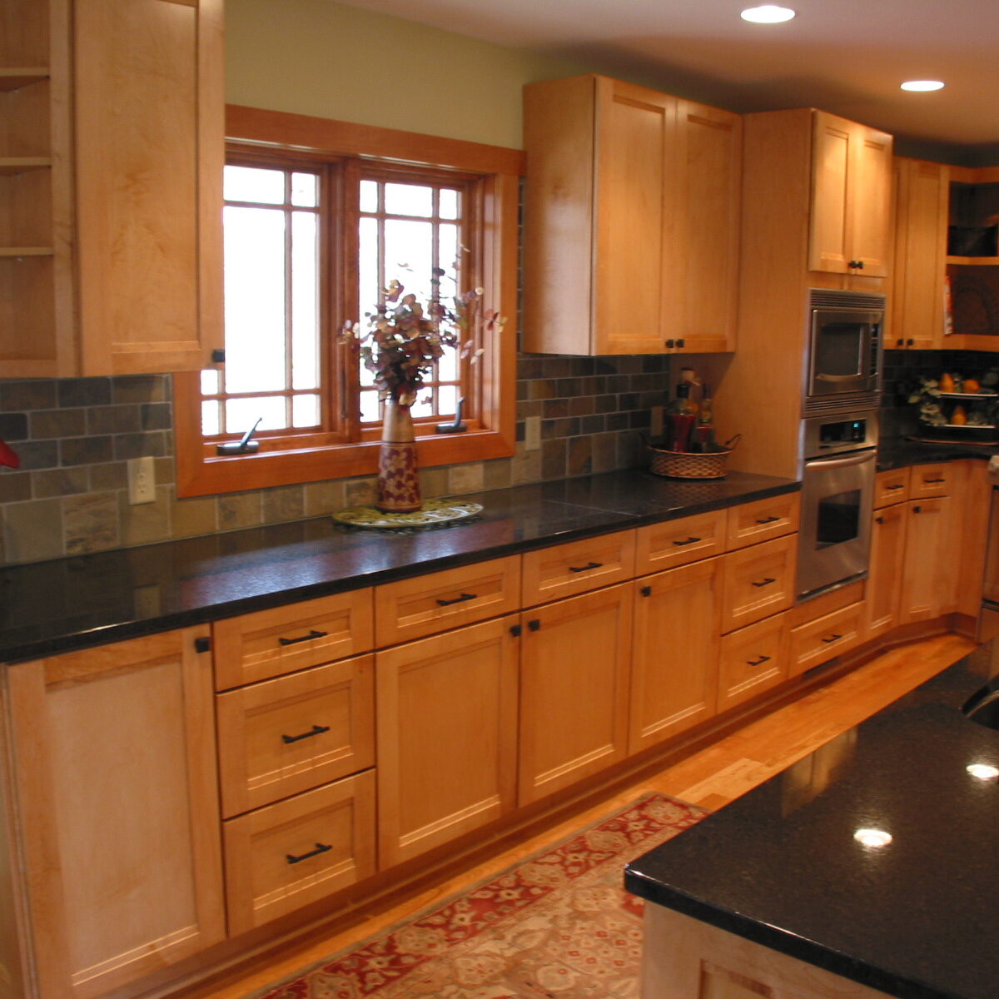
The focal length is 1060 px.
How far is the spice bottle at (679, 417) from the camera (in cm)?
394.1
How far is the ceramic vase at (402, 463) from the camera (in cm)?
304.9
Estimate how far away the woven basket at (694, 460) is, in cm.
386.5
